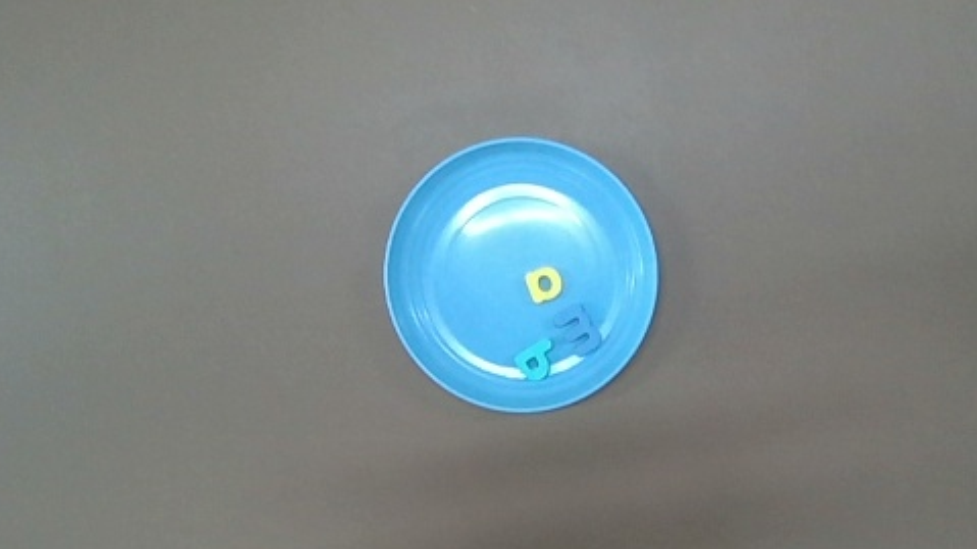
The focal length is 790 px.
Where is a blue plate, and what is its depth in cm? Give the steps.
Pixel: (521, 274)
Endpoints: (384, 275), (657, 275)
Span in pixels = 657 - 384 = 273 px
Real span ≈ 19.7 cm
Depth = focal length * real span / span in pixels = 790 * 19.7 / 273 = 57.0 cm
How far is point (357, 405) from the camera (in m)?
0.609
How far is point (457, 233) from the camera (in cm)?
58.1
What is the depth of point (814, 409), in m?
0.603
